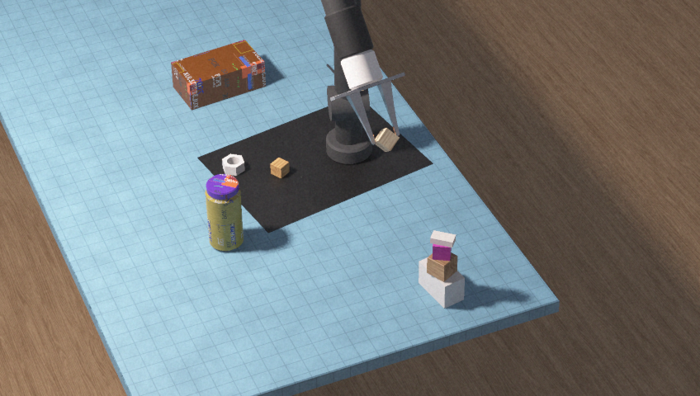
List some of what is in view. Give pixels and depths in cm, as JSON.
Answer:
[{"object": "block", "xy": [442, 289], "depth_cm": 309.2}]

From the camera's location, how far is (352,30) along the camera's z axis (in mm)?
2834

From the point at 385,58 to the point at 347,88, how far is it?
2.027 metres

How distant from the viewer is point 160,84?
3.640 metres

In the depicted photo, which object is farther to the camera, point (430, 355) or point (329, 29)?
point (430, 355)

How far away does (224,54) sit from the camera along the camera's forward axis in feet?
11.842

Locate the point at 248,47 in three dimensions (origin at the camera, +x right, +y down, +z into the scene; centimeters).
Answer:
(-20.9, -30.9, 362.9)

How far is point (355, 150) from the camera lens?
3408 millimetres

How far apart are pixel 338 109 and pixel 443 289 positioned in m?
0.460

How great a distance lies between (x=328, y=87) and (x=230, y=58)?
0.316 m

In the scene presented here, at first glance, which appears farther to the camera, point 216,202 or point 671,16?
point 671,16

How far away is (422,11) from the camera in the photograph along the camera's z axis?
554.0cm

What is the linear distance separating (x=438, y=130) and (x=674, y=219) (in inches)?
28.97

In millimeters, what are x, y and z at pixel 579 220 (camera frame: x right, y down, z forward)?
(617, 61, 4751)

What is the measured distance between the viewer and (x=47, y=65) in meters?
3.697

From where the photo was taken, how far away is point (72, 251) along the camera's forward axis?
3242 mm

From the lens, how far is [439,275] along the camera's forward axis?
3.086m

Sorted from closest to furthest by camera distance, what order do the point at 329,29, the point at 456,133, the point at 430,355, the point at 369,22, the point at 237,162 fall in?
the point at 329,29 < the point at 237,162 < the point at 430,355 < the point at 456,133 < the point at 369,22
